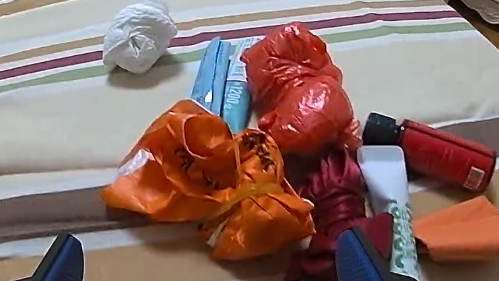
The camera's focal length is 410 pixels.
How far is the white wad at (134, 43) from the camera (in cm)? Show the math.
Actual size ≈ 4.7 cm
Opposite edges: (121, 68), (157, 2)
Size in pixels = sqrt((157 - 121)^2 + (68 - 2)^2) = 75 px
Depth = focal length * actual size / size in pixels = 410 * 4.7 / 75 = 25.7 cm
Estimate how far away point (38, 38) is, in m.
0.299
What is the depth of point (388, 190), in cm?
16.5
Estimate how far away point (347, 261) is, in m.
0.106
